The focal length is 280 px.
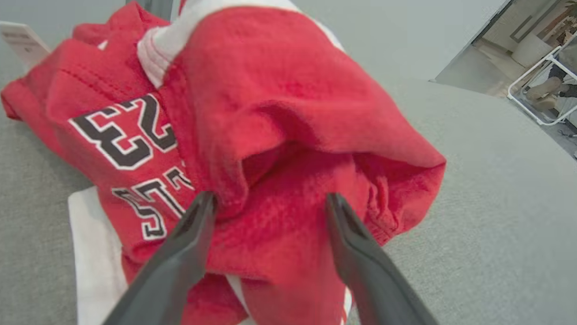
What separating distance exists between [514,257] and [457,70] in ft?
9.68

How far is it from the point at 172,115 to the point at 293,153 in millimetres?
52

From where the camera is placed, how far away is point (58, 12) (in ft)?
1.40

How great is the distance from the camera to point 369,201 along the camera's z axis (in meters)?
0.13

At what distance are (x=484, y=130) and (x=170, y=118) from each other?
52.3 cm

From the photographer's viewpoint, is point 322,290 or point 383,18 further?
point 383,18

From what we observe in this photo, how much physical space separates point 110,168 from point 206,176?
34 millimetres

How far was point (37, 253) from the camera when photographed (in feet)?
0.40

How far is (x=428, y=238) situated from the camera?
0.778 feet

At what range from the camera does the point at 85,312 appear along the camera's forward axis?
0.358 feet

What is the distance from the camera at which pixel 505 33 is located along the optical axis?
155.42 inches

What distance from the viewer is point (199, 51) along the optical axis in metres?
0.10

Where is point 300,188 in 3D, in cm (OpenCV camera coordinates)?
(0.4, 1.0, 10.5)

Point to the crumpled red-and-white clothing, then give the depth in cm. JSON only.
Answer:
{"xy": [282, 84], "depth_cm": 9.7}

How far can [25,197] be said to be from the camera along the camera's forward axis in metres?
0.14

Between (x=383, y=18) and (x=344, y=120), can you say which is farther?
(x=383, y=18)

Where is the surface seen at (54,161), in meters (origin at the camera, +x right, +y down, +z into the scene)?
(-0.138, -0.001, 0.152)

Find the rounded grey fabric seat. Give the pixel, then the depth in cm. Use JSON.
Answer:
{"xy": [497, 229], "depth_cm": 29.7}

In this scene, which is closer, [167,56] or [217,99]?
[217,99]
